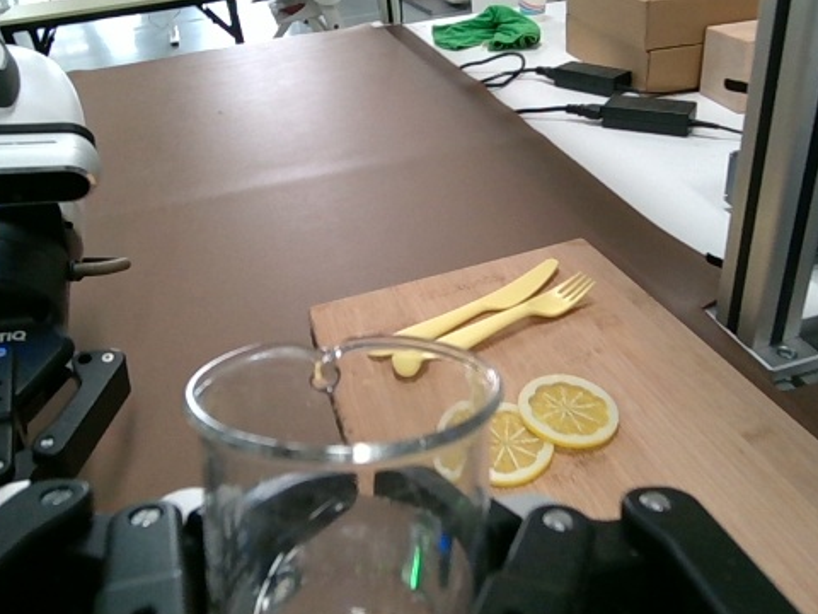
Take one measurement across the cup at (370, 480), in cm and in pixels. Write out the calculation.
Physical size ≈ 4.9 cm
Edges: (205, 480), (488, 480)
Apparent size = 488 − 205 = 283 px
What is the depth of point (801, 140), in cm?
36.2
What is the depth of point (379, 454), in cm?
10.4
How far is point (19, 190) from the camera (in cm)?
23.2
